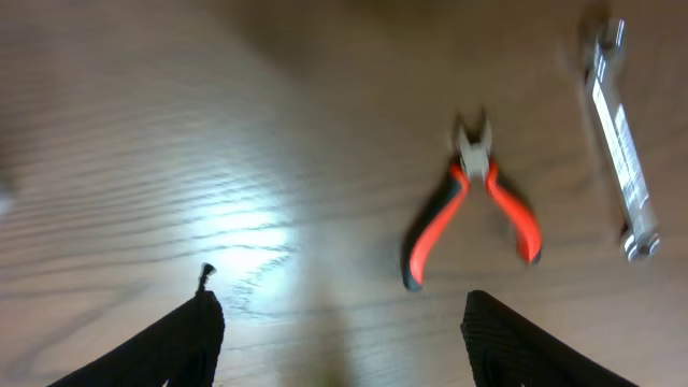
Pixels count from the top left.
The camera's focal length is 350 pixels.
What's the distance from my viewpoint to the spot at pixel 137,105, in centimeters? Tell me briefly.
Looking through the camera, the spot at pixel 137,105 is about 15.9 cm away.
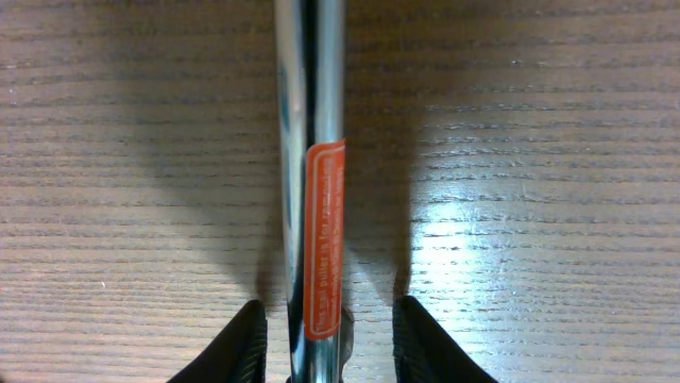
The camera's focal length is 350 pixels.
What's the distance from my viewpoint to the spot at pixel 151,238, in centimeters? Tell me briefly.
Looking through the camera, the spot at pixel 151,238 is about 9.1 cm away.
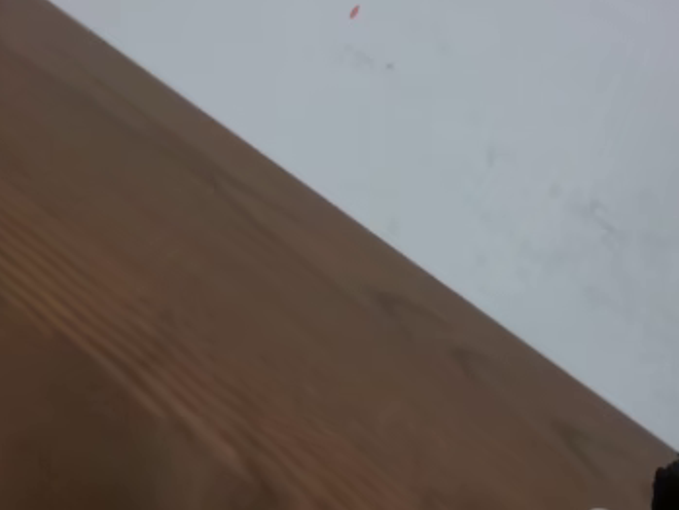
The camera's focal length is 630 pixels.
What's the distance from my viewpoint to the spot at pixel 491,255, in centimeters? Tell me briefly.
Looking through the camera, the spot at pixel 491,255 is about 62.2 cm away.
